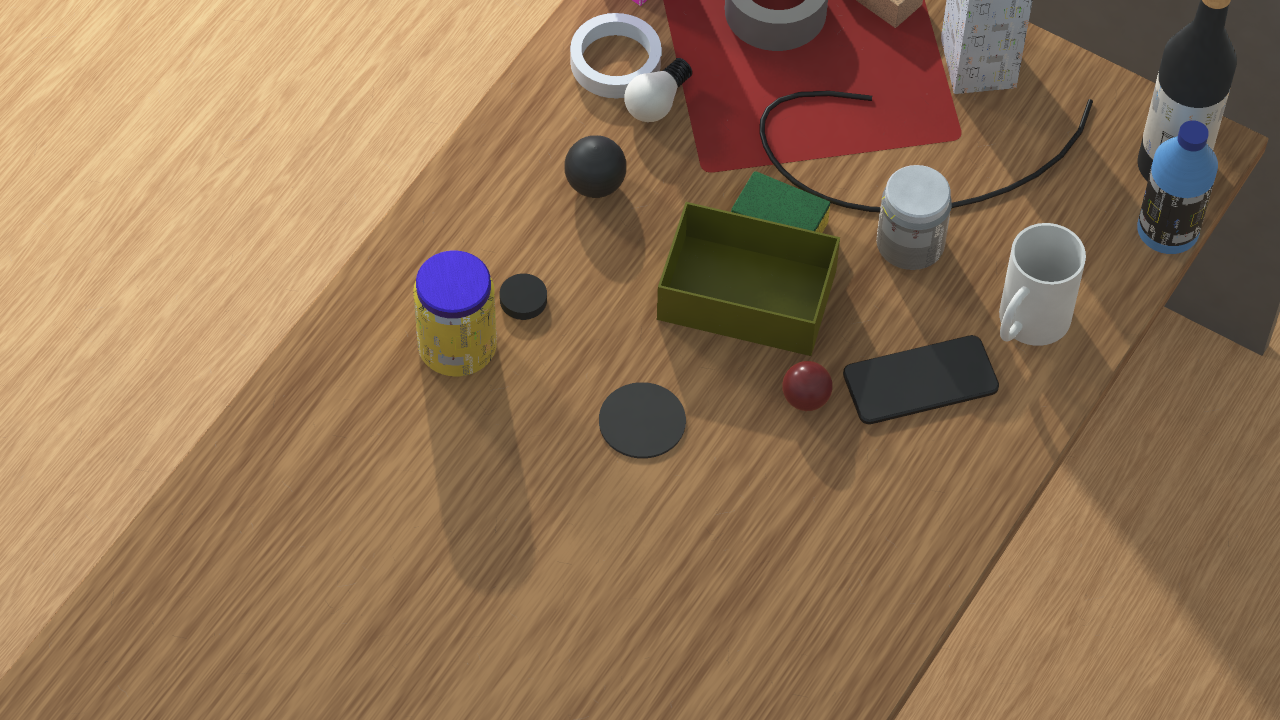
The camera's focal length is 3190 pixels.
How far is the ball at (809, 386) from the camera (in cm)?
325.4
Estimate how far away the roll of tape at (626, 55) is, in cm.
350.9
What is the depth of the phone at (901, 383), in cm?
336.8
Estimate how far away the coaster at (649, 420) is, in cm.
326.4
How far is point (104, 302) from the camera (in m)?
4.320
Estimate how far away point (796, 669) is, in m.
3.124
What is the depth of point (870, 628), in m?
3.150
